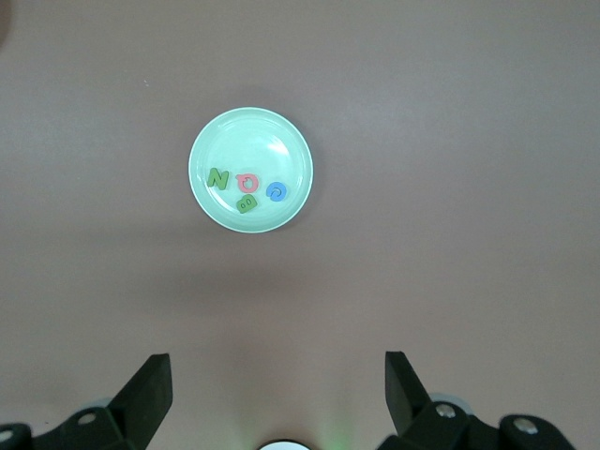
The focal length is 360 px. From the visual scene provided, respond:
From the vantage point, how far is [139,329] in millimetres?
655

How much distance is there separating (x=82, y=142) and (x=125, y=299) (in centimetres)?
27.9

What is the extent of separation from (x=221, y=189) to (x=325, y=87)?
23.6 cm

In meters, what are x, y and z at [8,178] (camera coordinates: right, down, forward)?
(-0.502, -0.082, 0.615)

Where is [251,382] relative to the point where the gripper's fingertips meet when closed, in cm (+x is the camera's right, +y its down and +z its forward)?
(-8.2, 22.7, 50.3)

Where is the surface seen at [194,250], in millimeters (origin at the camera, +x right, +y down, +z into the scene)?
(-186, 42, 628)

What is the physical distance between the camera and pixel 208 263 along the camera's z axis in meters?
0.631

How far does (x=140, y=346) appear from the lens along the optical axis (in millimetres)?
660

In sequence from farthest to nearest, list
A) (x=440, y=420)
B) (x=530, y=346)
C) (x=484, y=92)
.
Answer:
(x=530, y=346)
(x=484, y=92)
(x=440, y=420)

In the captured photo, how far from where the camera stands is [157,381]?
135 millimetres

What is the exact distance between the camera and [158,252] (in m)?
0.630

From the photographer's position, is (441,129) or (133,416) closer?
(133,416)

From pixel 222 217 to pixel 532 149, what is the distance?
51.9 cm

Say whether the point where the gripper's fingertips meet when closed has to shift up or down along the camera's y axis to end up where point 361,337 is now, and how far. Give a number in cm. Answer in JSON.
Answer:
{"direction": "down", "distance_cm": 13.9}

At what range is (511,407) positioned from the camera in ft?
2.172

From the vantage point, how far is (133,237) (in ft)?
2.057

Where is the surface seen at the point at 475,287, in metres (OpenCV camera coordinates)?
(0.301, 0.106, 0.626)

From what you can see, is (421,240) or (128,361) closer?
(421,240)

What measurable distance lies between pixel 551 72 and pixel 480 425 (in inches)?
25.41

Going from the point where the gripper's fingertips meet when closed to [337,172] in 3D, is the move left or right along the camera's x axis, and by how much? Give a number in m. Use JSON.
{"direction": "right", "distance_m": 0.068}

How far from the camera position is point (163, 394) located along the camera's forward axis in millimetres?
140

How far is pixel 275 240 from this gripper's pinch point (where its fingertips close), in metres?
0.461

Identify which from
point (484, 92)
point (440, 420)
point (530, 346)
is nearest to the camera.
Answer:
point (440, 420)

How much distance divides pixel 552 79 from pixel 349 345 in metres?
0.550

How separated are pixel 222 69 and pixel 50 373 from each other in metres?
0.638

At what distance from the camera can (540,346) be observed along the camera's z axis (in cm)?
64.1

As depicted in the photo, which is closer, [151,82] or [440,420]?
[440,420]
